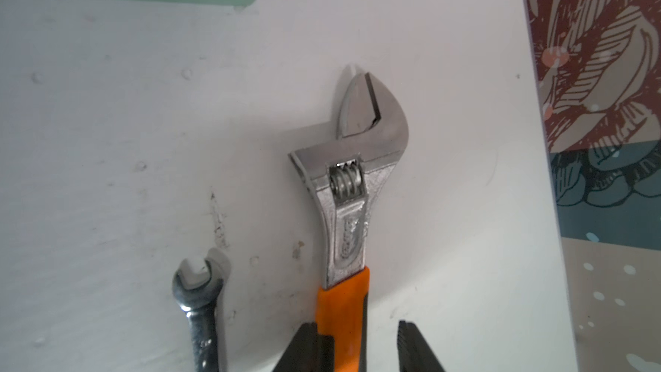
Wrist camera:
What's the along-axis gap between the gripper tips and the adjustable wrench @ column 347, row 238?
1.9 centimeters.
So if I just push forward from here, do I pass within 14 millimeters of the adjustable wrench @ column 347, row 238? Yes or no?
No.
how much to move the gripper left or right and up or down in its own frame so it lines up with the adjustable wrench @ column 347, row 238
Left: 0.4 centimeters, up: 2.8 centimeters.
